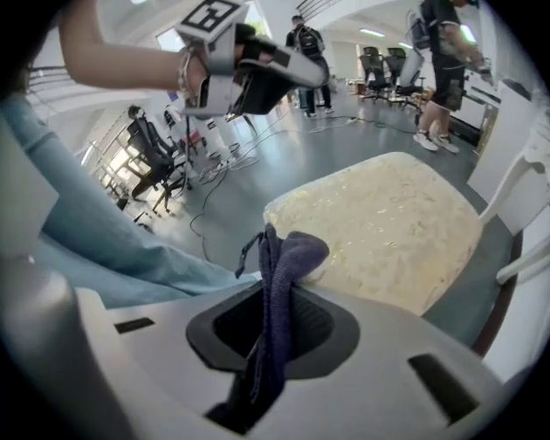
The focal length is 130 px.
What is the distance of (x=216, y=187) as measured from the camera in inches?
47.21

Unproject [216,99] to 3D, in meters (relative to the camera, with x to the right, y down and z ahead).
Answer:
(-0.069, -0.140, 0.112)

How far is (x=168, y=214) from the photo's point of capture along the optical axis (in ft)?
4.08

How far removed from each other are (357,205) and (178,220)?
1.39 meters

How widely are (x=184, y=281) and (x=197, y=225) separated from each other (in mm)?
769

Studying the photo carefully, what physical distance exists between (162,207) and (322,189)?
1.97 metres

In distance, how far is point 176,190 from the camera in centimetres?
155.0

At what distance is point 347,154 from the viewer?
0.92 meters

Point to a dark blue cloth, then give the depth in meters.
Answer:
[282,262], 0.098 meters

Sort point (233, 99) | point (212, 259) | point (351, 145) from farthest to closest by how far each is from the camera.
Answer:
point (351, 145), point (212, 259), point (233, 99)

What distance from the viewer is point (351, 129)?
1.17 metres

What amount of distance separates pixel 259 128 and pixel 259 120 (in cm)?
80.7

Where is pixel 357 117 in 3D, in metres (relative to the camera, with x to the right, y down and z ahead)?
(1.170, -1.436, 1.366)

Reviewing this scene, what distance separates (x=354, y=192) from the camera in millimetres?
176

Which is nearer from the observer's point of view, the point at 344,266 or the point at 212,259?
the point at 344,266

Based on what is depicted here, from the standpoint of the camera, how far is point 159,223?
1203 mm

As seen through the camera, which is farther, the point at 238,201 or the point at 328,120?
the point at 328,120

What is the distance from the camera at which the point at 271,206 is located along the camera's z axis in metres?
0.23
